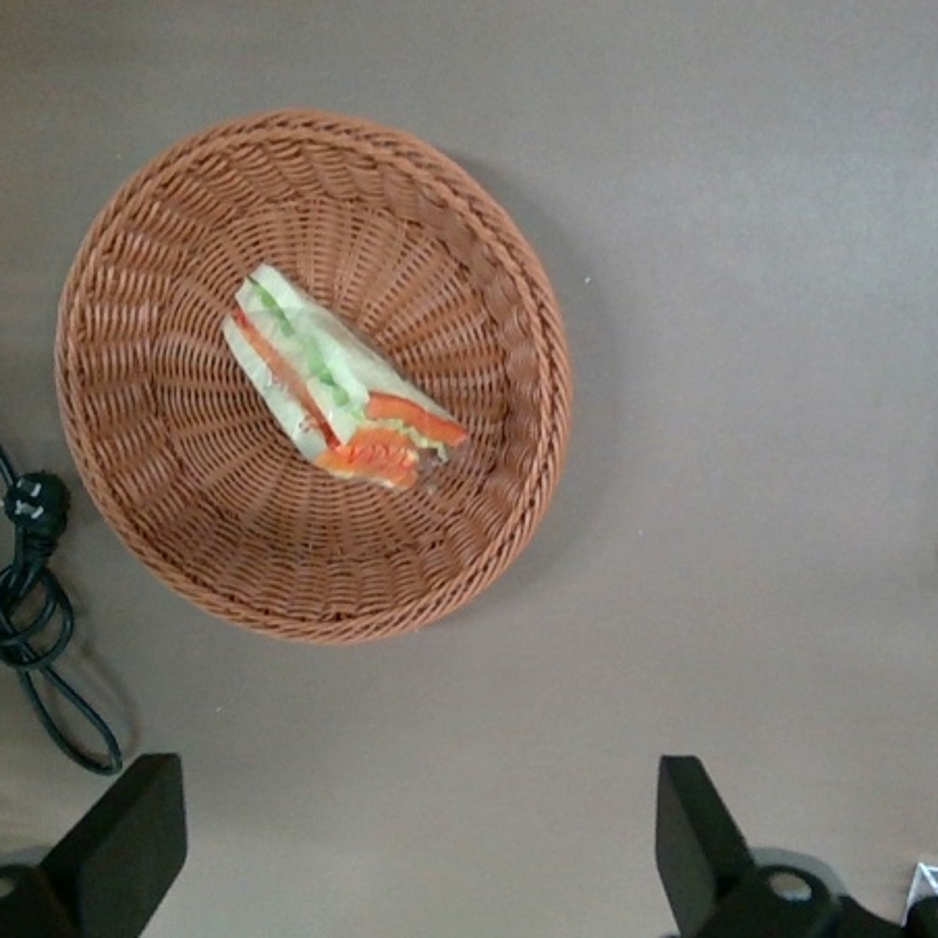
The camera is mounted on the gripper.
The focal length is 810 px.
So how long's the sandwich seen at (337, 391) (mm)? 135 millimeters
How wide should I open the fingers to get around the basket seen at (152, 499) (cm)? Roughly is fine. 29 centimeters
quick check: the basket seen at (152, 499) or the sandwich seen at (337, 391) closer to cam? the sandwich
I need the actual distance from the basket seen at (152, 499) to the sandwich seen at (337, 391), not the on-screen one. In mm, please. 182 millimeters
